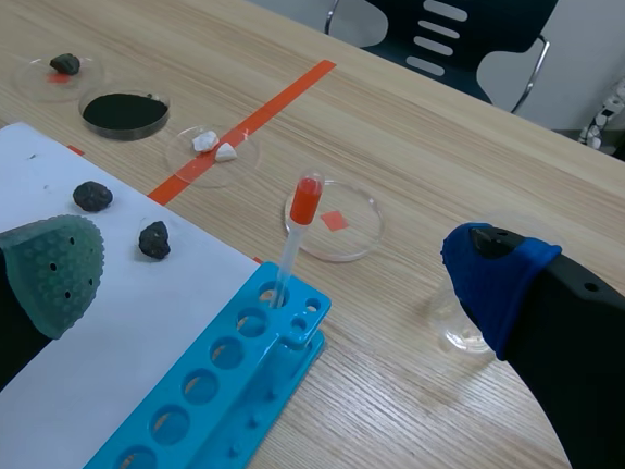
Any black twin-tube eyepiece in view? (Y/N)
N
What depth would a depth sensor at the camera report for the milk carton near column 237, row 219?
This image doesn't seem to have a milk carton in it.
What's the z-distance of the blue rack near column 222, row 404 from the camera?
210 mm
